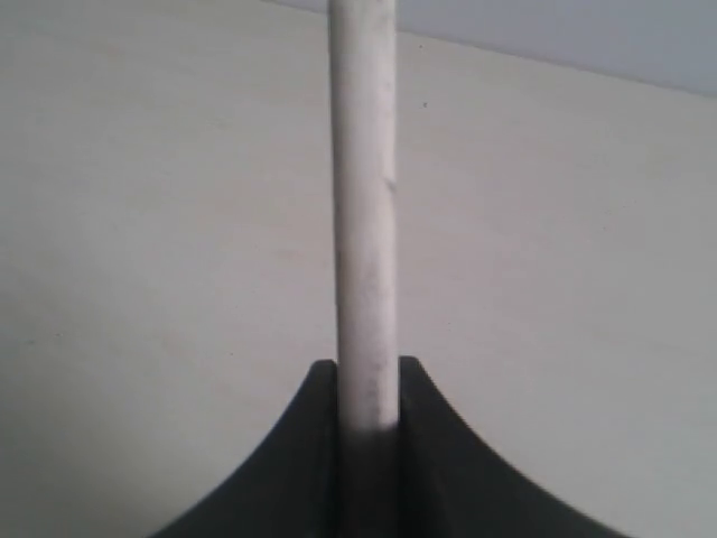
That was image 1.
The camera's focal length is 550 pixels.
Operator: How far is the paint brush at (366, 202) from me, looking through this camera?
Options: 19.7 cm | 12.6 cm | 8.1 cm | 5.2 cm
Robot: 8.1 cm
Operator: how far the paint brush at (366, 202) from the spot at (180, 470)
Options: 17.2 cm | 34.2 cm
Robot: 17.2 cm
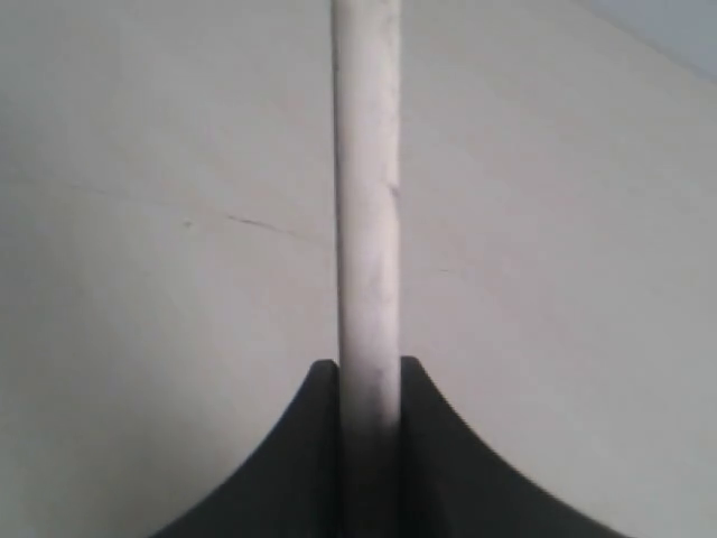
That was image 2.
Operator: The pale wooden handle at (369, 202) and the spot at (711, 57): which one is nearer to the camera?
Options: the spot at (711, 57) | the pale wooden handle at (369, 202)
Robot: the pale wooden handle at (369, 202)
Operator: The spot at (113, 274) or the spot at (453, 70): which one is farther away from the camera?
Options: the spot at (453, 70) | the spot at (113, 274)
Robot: the spot at (453, 70)
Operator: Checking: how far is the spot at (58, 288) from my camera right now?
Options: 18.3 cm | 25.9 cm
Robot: 25.9 cm
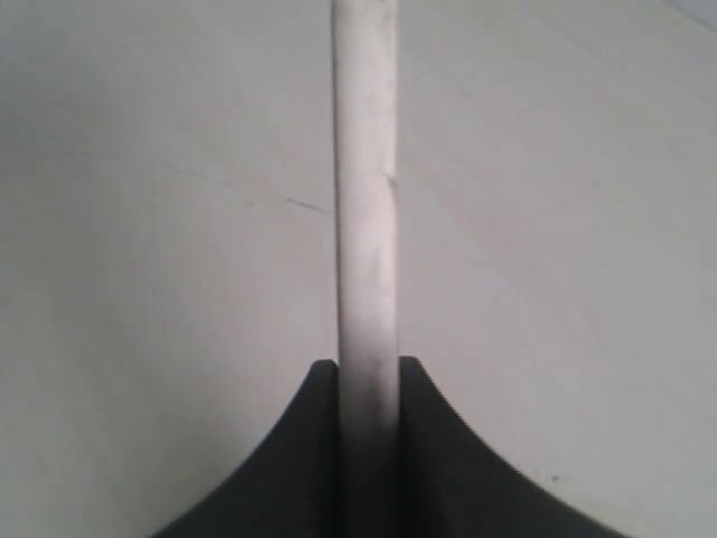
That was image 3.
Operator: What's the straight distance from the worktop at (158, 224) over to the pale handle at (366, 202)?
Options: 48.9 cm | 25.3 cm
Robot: 25.3 cm
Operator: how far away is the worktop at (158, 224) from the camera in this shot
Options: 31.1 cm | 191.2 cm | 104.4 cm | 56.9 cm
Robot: 31.1 cm
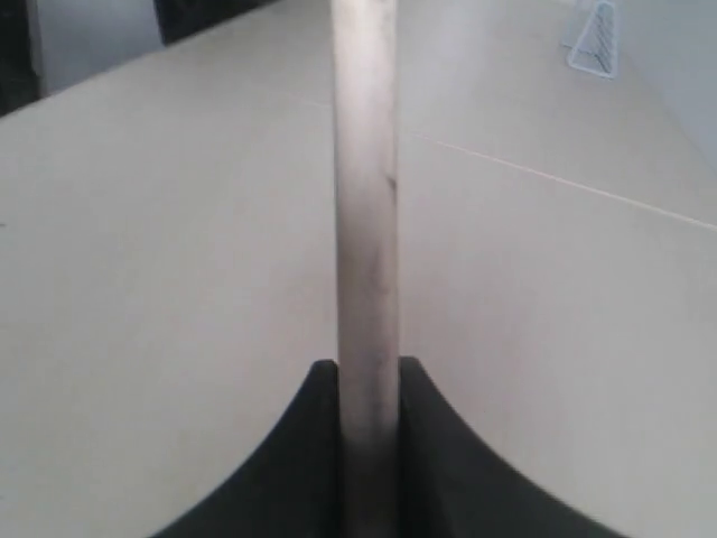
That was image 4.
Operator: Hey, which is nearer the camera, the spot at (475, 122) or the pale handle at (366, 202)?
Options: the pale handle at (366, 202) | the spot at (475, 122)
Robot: the pale handle at (366, 202)
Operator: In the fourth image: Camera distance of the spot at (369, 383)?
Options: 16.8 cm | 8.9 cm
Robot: 8.9 cm
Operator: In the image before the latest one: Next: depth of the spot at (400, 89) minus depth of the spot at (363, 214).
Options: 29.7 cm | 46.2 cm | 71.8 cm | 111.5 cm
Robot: 29.7 cm
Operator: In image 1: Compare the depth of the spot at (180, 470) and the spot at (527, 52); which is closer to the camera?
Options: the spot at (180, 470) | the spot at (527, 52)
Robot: the spot at (180, 470)
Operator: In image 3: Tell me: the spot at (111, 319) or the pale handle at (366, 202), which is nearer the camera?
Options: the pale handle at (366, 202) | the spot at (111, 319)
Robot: the pale handle at (366, 202)
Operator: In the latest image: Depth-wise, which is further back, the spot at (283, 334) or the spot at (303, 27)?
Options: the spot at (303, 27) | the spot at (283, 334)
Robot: the spot at (303, 27)
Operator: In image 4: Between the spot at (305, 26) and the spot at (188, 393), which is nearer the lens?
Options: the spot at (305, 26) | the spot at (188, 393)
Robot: the spot at (188, 393)
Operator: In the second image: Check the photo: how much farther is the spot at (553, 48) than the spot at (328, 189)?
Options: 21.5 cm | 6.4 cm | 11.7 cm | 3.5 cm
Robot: 11.7 cm
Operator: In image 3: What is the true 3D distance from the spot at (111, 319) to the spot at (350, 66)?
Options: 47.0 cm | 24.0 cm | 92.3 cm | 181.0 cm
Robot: 24.0 cm
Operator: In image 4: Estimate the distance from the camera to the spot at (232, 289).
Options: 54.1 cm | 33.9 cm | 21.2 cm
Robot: 33.9 cm
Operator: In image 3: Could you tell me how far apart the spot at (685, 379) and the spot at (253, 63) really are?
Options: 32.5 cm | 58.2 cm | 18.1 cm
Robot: 32.5 cm
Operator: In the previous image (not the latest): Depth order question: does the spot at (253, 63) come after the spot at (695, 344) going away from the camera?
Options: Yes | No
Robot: Yes
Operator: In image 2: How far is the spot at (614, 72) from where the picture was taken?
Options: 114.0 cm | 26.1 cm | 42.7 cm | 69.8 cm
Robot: 42.7 cm
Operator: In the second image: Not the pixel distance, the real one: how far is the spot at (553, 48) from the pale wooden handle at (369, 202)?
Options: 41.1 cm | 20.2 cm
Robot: 41.1 cm
